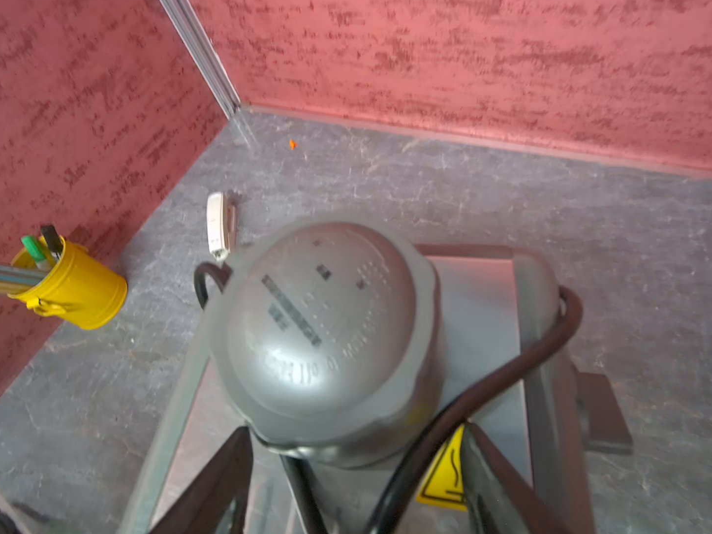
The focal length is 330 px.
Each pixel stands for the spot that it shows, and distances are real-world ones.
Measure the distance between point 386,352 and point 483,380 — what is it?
0.041 metres

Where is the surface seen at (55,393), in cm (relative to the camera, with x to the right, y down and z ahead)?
(-44.4, 17.5, 48.5)

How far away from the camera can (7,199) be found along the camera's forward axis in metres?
0.494

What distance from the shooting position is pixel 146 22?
1.941 feet

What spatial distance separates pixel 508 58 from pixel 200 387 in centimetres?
52.1

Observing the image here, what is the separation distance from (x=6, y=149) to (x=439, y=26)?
0.653 metres

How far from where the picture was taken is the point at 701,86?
388mm

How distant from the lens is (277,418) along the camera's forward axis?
0.087 meters

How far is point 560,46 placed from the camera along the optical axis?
0.413m

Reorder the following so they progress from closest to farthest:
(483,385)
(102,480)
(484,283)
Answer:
(483,385)
(484,283)
(102,480)

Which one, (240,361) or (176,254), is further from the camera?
(176,254)

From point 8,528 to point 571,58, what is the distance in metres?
0.879

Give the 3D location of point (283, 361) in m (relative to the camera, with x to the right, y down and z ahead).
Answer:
(-0.019, 0.023, 0.087)

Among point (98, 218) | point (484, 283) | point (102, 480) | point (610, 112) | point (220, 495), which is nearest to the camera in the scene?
point (220, 495)

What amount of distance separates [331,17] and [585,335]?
0.549 meters

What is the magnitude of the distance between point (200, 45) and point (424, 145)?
0.509 m

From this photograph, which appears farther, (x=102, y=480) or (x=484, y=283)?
(x=102, y=480)

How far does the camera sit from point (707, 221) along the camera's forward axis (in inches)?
16.07

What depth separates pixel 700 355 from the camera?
347mm

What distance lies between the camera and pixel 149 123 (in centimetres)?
64.8

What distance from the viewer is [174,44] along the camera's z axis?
646 mm

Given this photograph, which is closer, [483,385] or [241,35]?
[483,385]

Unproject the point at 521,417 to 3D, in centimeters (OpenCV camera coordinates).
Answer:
(5.6, 4.8, 11.5)
